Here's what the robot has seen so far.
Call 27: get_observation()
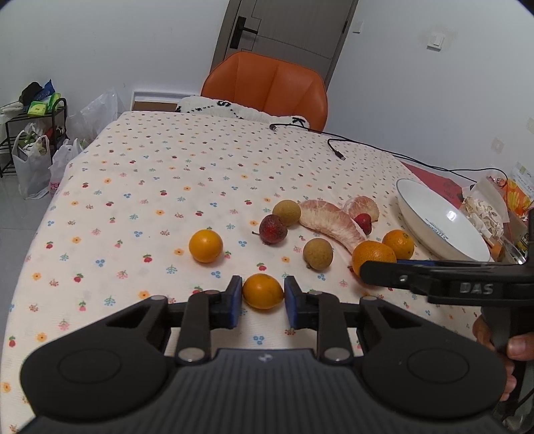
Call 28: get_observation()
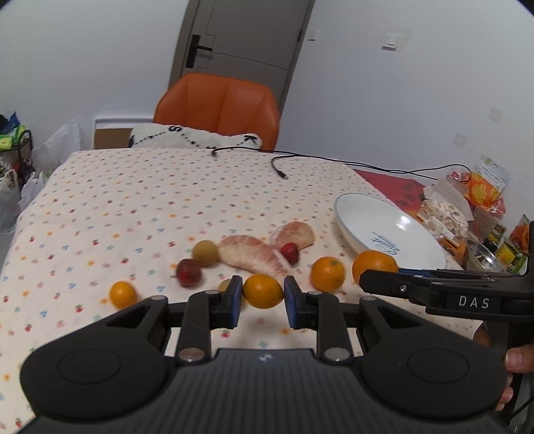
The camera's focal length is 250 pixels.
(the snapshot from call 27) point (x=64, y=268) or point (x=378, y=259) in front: Point (x=64, y=268)
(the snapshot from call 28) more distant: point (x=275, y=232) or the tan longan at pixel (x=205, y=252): Point (x=275, y=232)
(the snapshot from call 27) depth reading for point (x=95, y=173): 8.9 in
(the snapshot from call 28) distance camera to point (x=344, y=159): 52.2 in
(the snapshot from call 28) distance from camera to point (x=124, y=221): 10.6 in
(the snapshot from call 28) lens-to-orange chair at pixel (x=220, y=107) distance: 35.4 in
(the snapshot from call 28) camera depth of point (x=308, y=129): 62.1 in
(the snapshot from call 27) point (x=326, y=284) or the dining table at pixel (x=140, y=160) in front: Point (x=326, y=284)
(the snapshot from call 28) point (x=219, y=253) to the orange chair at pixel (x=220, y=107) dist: 32.3 in
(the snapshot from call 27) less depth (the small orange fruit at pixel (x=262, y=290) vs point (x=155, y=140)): The small orange fruit at pixel (x=262, y=290)
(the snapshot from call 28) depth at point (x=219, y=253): 10.0 in
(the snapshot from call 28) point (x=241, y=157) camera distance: 21.4 in
